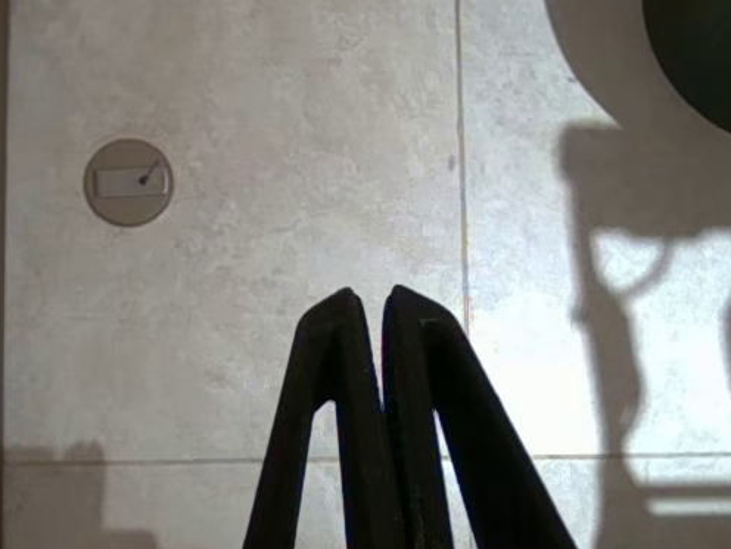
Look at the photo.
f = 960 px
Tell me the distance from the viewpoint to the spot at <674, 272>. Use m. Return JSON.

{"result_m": 0.657}

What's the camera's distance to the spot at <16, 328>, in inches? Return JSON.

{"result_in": 23.9}

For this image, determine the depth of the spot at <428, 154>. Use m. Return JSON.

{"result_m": 0.655}

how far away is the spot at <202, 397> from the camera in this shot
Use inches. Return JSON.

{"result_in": 24.0}

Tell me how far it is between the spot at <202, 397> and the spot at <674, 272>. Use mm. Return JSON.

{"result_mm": 324}

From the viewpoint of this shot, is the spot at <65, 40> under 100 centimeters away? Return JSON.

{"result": true}

